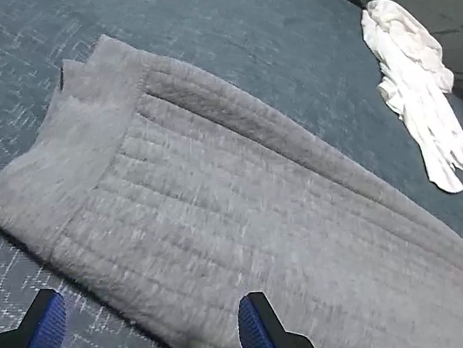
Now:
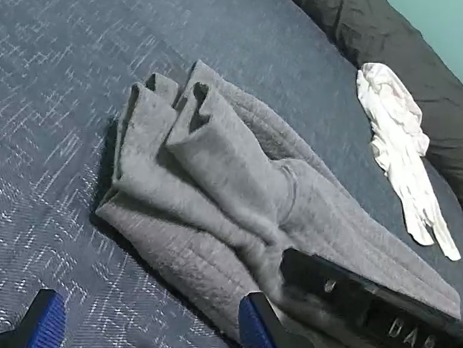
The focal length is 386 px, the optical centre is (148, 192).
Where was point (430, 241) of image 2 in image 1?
[459, 187]
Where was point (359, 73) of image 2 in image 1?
[364, 12]
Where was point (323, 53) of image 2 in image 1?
out of view
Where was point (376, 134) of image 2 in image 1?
[386, 76]
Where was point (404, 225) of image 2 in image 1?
[425, 173]
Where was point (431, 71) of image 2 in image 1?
[446, 0]
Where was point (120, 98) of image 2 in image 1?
[34, 92]
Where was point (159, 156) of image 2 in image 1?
moved
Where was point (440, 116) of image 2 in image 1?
out of view
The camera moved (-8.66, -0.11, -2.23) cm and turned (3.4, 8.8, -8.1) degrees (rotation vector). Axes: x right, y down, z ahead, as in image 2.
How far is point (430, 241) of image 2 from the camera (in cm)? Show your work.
In image 1: (459, 187)
Lens distortion: too large to triangulate
Depth by eye ≈ 51.6 cm
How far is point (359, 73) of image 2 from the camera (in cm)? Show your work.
In image 1: (364, 12)
Lens distortion: too large to triangulate
Depth by eye ≈ 73.0 cm
